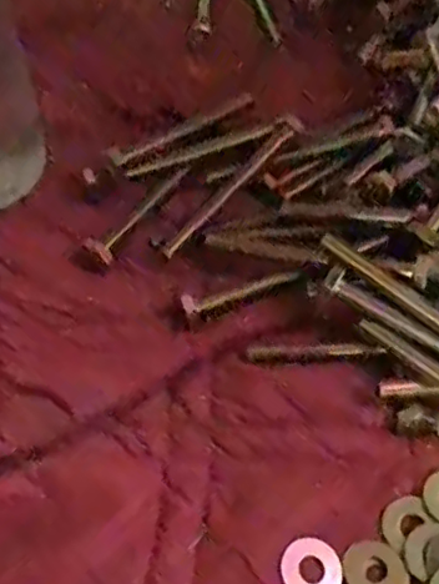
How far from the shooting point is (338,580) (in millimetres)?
277

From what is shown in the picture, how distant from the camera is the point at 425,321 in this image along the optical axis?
1.074 feet

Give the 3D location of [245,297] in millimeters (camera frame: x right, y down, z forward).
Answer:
(12, 3, 348)

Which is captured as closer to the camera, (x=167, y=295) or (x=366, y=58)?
(x=167, y=295)

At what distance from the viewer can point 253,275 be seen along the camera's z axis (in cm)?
35.2

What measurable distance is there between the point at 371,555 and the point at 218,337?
0.117 metres

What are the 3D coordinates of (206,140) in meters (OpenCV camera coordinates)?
(-0.007, -0.079, 0.394)

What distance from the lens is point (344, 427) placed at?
12.48 inches

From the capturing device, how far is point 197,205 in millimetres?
375

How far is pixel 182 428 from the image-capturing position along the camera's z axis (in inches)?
12.32

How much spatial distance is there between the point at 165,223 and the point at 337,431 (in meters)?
0.136

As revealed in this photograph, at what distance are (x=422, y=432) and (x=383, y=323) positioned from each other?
0.051 m

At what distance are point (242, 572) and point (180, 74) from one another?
297 mm

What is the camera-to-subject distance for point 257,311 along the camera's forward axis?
34.3cm

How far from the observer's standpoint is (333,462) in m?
0.308

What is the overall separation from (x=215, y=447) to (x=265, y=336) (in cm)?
5.9

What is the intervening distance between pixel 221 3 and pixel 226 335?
25.3cm

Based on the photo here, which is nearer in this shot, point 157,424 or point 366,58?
point 157,424

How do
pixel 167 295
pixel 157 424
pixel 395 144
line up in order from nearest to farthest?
pixel 157 424
pixel 167 295
pixel 395 144

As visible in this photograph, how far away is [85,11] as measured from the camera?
1.546ft

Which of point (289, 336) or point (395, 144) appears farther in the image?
point (395, 144)

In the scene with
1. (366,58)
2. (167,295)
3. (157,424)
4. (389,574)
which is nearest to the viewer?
(389,574)

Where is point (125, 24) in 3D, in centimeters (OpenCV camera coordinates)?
(-5.9, -16.6, 47.1)
